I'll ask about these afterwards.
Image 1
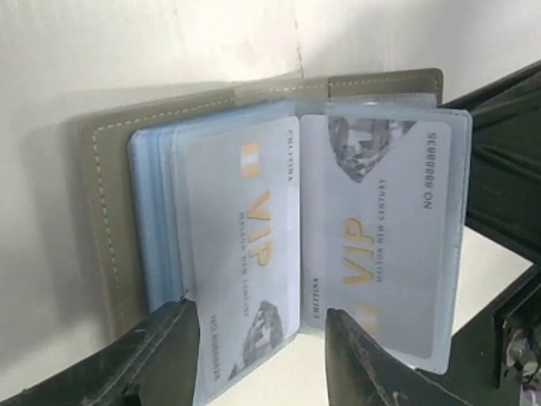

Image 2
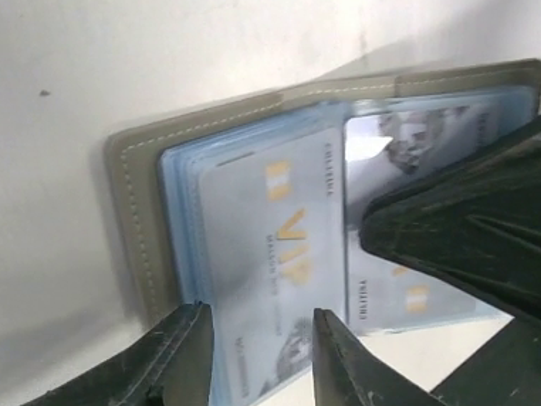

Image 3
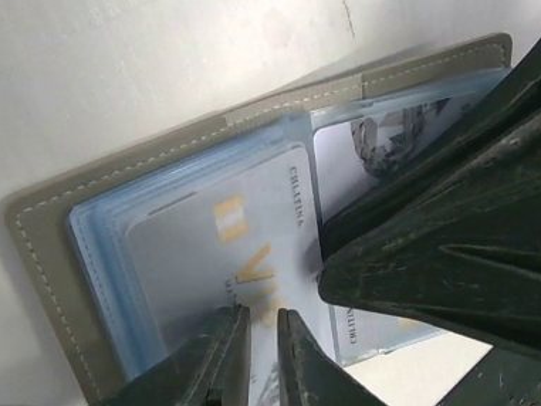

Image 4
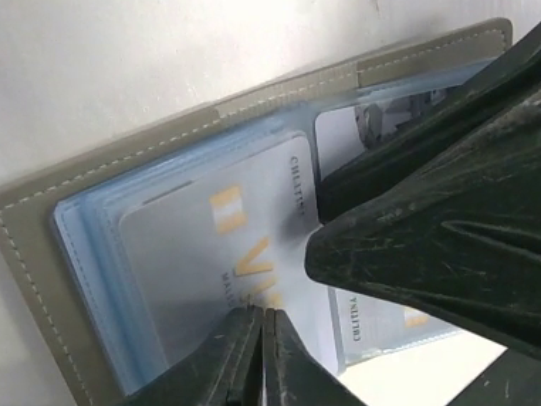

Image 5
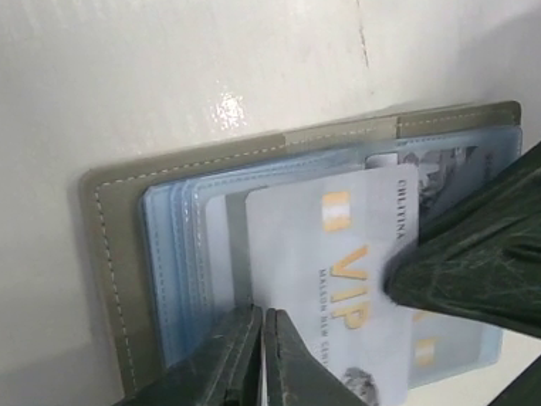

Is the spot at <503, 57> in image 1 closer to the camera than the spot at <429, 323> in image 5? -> No
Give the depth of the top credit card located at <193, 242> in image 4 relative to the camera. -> About 140 millimeters
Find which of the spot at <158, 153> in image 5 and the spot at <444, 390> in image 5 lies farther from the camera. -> The spot at <444, 390> in image 5
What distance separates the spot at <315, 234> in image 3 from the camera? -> About 164 millimeters
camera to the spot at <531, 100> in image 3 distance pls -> About 143 millimeters
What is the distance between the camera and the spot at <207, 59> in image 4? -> About 137 millimeters
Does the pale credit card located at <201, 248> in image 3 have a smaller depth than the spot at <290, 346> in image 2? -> Yes
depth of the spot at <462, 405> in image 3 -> About 279 millimeters
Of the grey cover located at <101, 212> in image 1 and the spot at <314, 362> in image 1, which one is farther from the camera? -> The spot at <314, 362> in image 1
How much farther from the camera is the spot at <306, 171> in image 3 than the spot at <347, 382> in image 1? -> 67 millimeters
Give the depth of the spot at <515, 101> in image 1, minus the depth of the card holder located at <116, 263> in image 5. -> 34 millimeters
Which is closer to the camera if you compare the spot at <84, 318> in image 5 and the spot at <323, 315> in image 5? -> The spot at <84, 318> in image 5
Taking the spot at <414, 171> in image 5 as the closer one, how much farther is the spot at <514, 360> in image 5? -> About 106 millimeters
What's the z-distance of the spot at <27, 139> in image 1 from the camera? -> About 149 millimeters
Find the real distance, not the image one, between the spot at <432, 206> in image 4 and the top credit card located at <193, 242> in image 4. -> About 58 millimeters
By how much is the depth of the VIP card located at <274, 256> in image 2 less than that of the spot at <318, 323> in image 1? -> 41 millimeters
